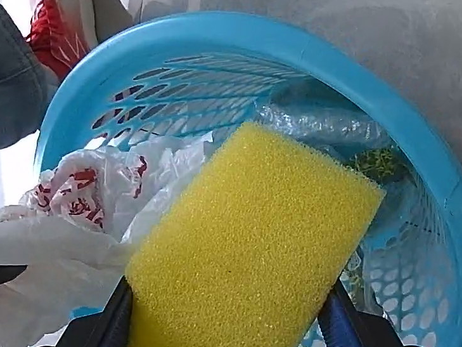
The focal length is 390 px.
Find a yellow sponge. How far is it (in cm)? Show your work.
Location: (236, 272)
Edges: (160, 220), (314, 317)
Apparent span = √((314 − 160)² + (317 − 220)²) = 182 px
Real span ≈ 5.4 cm
Depth = focal length × real span ÷ apparent span = 390 × 5.4 ÷ 182 = 11.6 cm
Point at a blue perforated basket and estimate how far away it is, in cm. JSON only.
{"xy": [243, 51], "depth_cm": 14.6}
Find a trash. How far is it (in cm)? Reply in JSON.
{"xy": [73, 272], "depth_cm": 12.4}
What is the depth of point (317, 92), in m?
0.350
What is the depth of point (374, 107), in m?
0.122
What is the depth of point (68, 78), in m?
0.184
